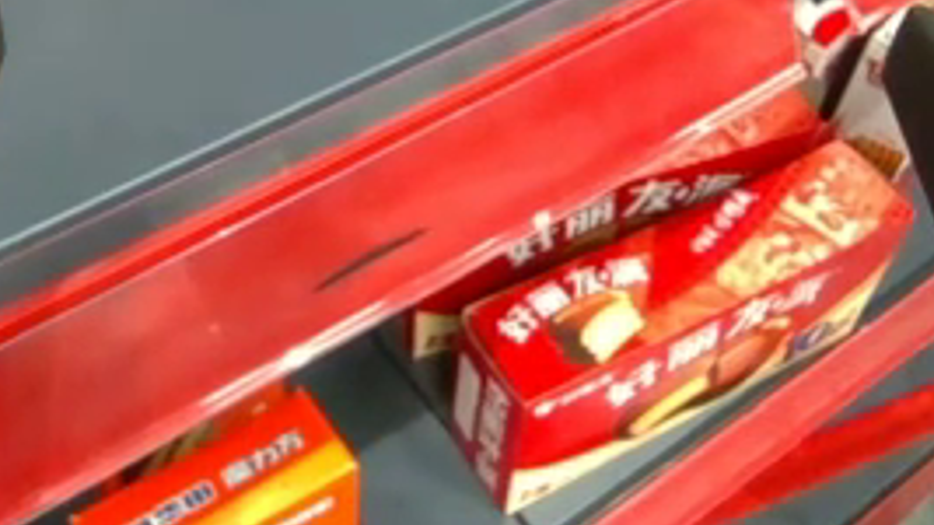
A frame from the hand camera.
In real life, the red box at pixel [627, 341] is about 0.253 m long.
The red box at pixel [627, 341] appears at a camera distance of 0.530 m.
